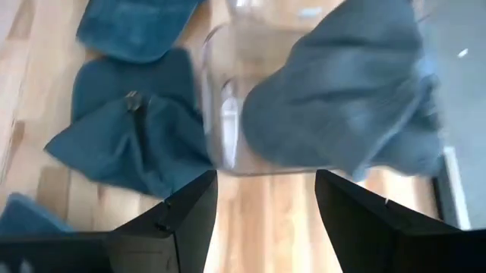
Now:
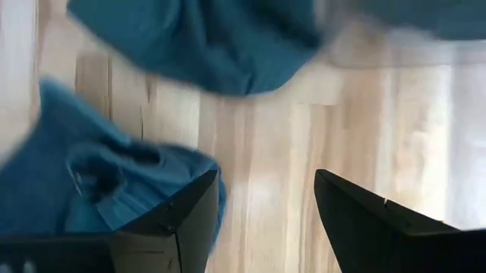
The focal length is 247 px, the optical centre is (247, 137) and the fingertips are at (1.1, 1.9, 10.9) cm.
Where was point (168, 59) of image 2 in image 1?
[115, 176]
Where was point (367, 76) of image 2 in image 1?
[253, 180]
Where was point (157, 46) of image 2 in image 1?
[108, 169]
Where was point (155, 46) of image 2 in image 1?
[107, 169]
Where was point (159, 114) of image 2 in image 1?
[107, 210]
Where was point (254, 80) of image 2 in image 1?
[173, 189]
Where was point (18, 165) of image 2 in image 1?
out of view
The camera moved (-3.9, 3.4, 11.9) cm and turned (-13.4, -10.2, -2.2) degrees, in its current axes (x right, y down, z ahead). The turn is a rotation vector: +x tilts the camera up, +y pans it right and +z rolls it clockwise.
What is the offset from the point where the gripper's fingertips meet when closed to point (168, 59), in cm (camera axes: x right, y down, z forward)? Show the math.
In image 1: (115, 176)
Lens distortion: small
Corrected for the turn = (115, 176) rotated by (13.4, 10.2, 2.2) degrees = (168, 113)
Disparity in y = 113 - 59 = 54 px
Pixels from centre = 113 - 137 = -24 px
Depth = (focal length * move down - pixels from centre * move ahead) / disparity = (247 * 3.4 - (-24) * 11.9) / 54 = (839.8 - (-285.6)) / 54 = 1125.4 / 54 = 20.8 cm
Right of the camera ~ -6.8 cm
Down from the camera ~ -6.7 cm
From the fingertips = (right, down, depth) - fingertips = (-6.8, -6.7, 20.8) - (1.1, 1.9, 10.9) = (-7.9, -8.6, 9.9) cm
Between the fingers? no
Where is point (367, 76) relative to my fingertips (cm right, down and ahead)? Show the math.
In image 1: (253, 180)
Lens distortion: small
Corrected for the turn = (253, 180) rotated by (13.4, 10.2, 2.2) degrees = (297, 123)
Disparity in x = 297 - 367 = -70 px
Pixels from centre = 297 - 247 = 50 px
Depth = (focal length * move right - pixels from centre * move ahead) / disparity = (247 * (-3.9) - 50 * 11.9) / (-70) = (-963.3 - 595) / (-70) = -1558.3 / (-70) = 22.3 cm
Right of the camera = (x - centre x) * depth / focal length = (367 - 247) * 22.3 / 247 = 10.8 cm
Down from the camera = (y - centre y) * depth / focal length = (76 - 137) * 22.3 / 247 = -5.5 cm
From the fingertips = (right, down, depth) - fingertips = (10.8, -5.5, 22.3) - (1.1, 1.9, 10.9) = (9.7, -7.4, 11.4) cm
Between the fingers? no
